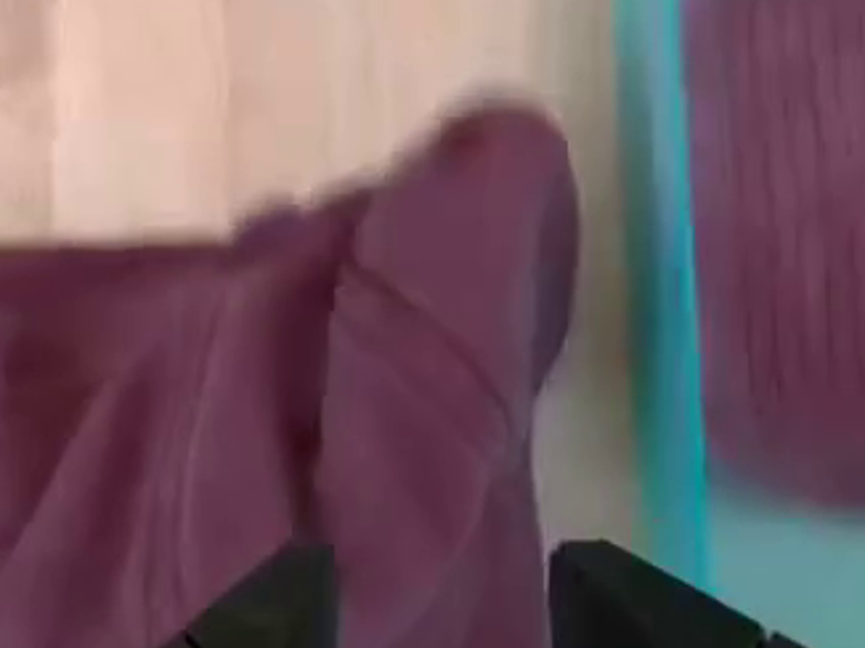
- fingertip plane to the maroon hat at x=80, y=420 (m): 0.063
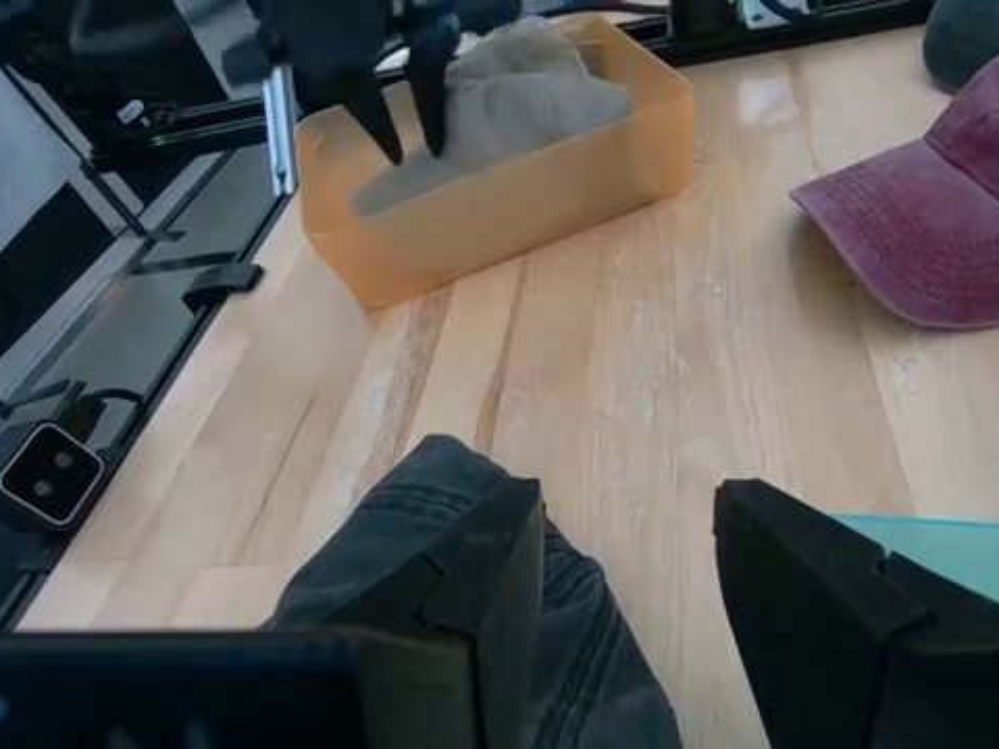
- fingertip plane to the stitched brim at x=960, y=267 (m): 0.214
